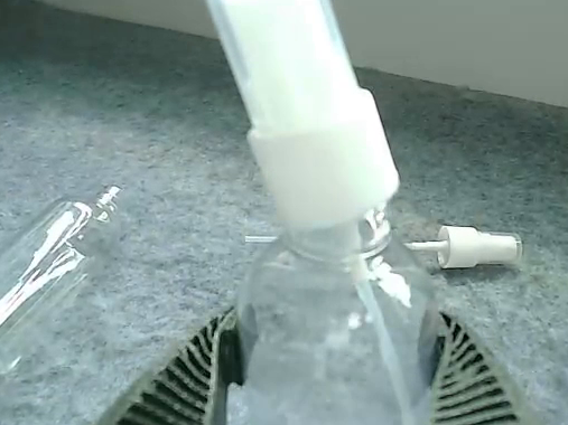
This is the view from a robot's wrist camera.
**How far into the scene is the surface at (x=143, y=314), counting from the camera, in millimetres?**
260 millimetres, roughly.

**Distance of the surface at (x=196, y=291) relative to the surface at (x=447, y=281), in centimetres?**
That's roughly 13.4 centimetres.

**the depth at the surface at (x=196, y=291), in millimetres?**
The surface at (x=196, y=291) sits about 270 millimetres away.

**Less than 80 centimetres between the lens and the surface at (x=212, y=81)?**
Yep

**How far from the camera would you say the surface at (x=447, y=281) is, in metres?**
The surface at (x=447, y=281) sits about 0.265 metres away.

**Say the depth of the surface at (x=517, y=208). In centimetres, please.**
Around 30.8 centimetres.

